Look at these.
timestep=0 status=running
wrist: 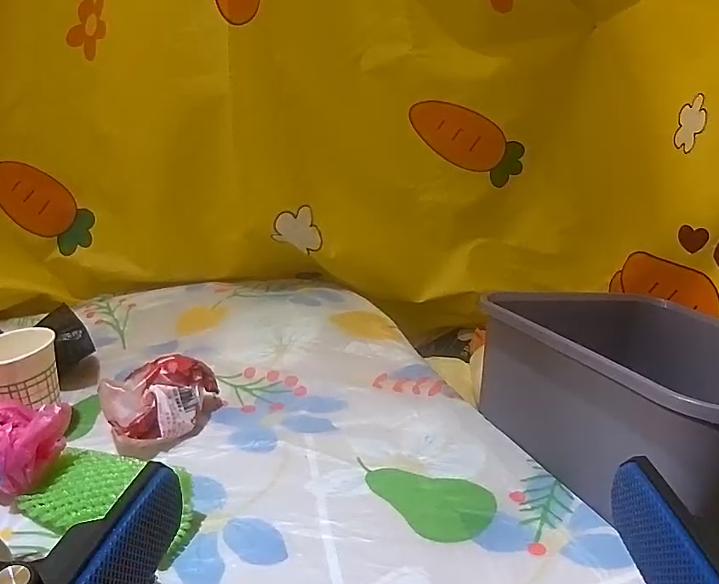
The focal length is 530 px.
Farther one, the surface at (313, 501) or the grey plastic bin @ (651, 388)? surface at (313, 501)
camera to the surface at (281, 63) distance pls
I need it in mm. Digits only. 554
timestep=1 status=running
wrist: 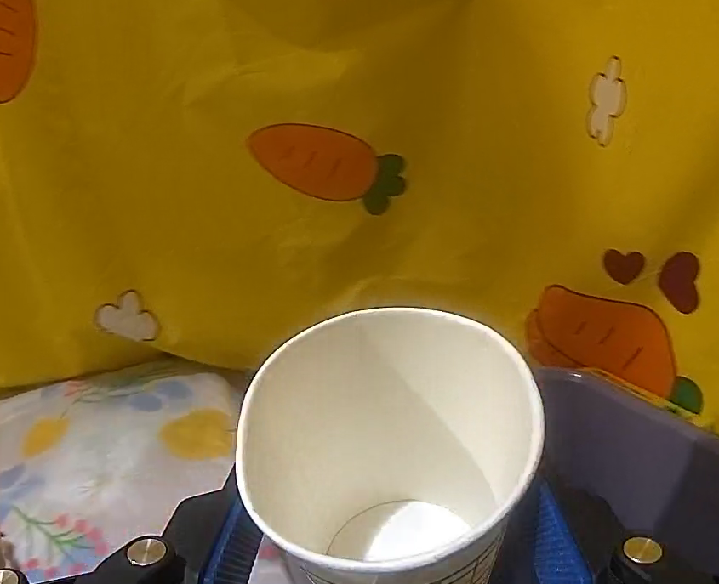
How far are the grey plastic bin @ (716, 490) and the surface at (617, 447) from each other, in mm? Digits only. 80
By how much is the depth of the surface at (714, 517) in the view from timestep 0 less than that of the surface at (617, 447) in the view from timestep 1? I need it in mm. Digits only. 76
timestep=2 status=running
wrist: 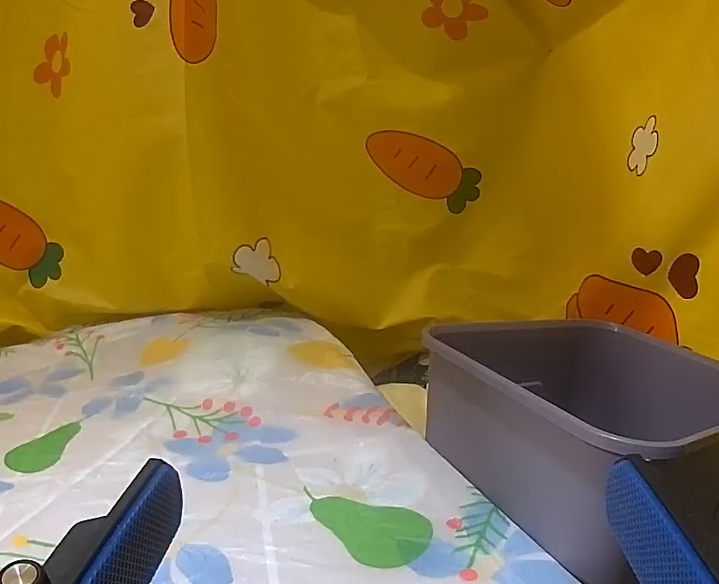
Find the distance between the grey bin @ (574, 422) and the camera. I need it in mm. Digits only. 247
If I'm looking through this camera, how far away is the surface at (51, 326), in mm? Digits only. 625
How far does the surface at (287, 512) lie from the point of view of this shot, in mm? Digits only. 320
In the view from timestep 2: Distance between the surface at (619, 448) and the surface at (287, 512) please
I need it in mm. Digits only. 211
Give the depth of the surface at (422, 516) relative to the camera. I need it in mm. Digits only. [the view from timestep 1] 142
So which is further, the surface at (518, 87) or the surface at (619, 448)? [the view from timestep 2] surface at (518, 87)
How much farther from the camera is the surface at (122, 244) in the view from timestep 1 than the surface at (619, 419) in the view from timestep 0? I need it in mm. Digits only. 221
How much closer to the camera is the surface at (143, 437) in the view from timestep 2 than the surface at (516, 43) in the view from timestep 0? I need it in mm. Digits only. 214
